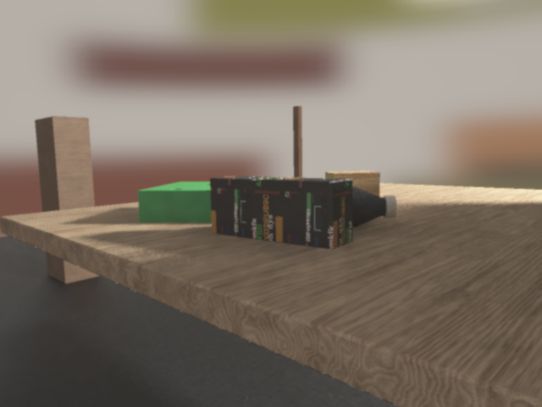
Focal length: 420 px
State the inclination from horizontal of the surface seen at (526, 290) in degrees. 0
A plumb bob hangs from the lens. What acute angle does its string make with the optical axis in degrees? 83
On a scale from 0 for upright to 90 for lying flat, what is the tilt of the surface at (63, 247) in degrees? 0
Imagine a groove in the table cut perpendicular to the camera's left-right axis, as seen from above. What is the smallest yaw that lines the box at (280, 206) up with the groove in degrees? 54
